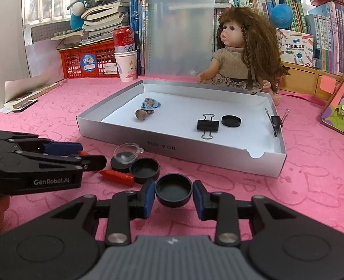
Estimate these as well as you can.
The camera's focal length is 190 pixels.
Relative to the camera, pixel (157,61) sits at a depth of 59 cm.
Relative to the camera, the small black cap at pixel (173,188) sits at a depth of 16 cm.
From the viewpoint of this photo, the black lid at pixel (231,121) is 30 cm away.
